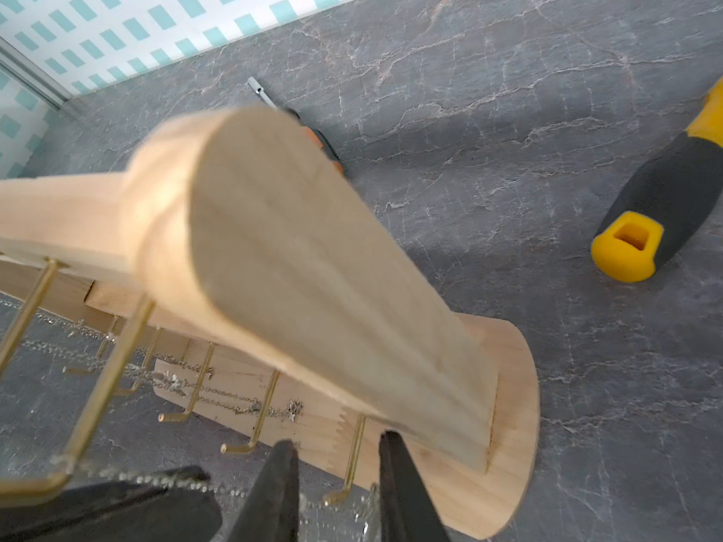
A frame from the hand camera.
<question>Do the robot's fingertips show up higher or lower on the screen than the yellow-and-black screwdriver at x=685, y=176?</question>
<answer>lower</answer>
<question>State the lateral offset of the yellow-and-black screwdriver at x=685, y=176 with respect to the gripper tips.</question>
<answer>right by 152 mm</answer>
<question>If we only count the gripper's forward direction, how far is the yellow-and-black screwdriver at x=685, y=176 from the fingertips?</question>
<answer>109 mm</answer>
